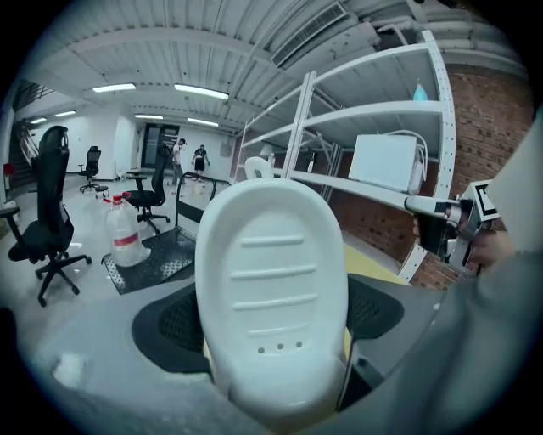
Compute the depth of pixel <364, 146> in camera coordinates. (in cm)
about 49.1 cm

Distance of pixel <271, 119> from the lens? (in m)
about 1.681 m

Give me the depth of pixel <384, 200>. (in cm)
about 40.5 cm

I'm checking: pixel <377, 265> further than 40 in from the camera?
no

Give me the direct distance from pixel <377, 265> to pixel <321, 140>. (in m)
about 1.144 m

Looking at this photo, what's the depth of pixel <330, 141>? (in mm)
about 1061 mm

